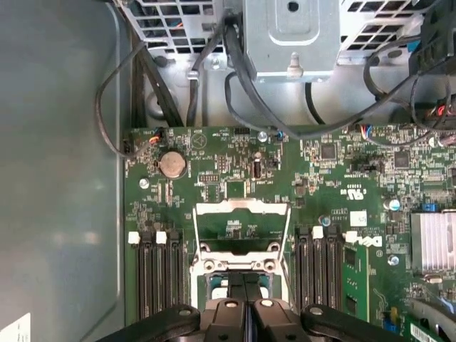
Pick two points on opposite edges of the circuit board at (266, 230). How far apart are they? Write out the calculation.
Physical span ≈ 22.7 cm
Edges: (125, 229), (418, 233)
Span in the image = √((418 − 125)² + (233 − 229)²) = 293 px
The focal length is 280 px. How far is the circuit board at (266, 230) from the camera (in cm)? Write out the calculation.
Depth = focal length × physical span ÷ span in the image = 280 × 22.7 ÷ 293 = 21.7 cm
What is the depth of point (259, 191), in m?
0.223
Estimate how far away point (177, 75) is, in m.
0.246
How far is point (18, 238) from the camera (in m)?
0.116
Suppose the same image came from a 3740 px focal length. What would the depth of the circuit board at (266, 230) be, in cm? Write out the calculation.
Depth = focal length × physical span ÷ span in the image = 3740 × 22.7 ÷ 293 = 289.8 cm
